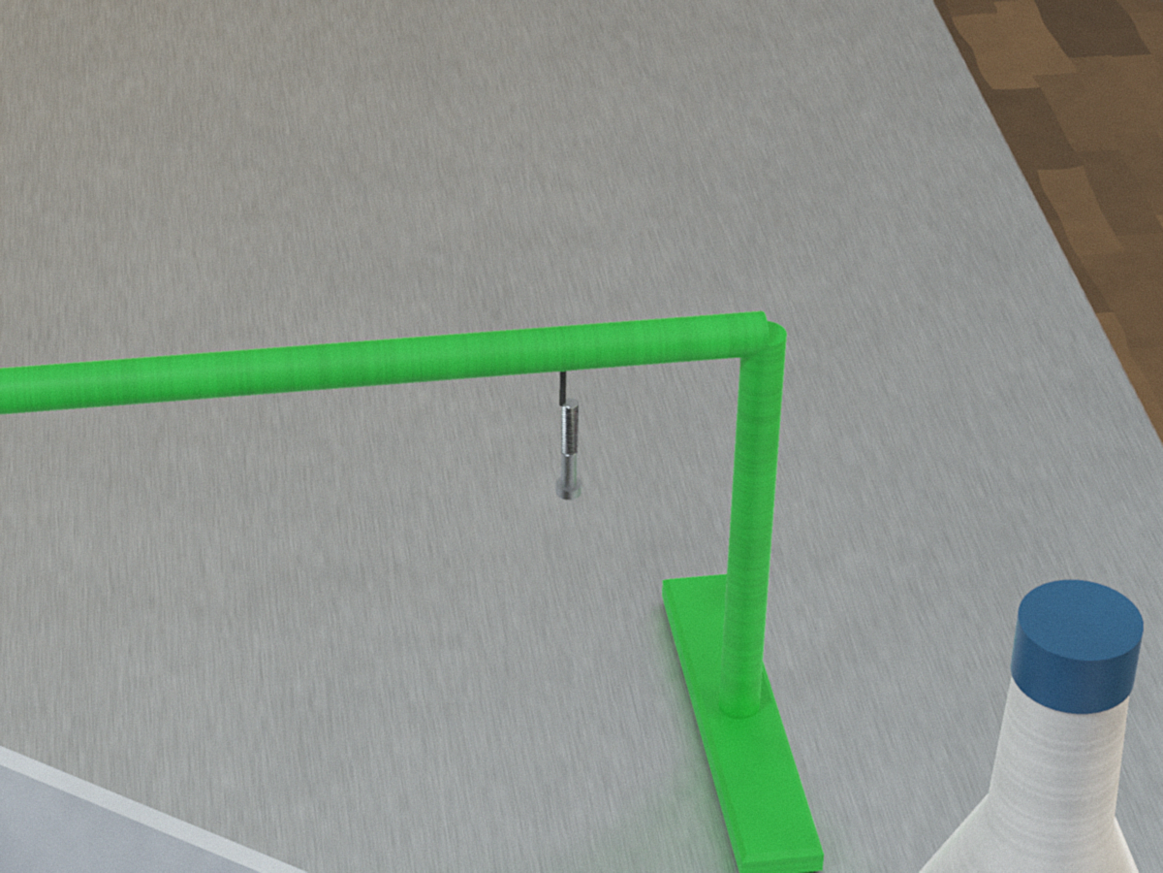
what is distance of the bolt at (569, 453) to the camera
A rough figure will do.
Answer:
100 cm
what is distance of the point at (1000, 379) to the camera
A rough figure will do.
Answer:
129 cm
what is distance of the point at (284, 108) to the camera
A rough figure will do.
Answer:
147 cm
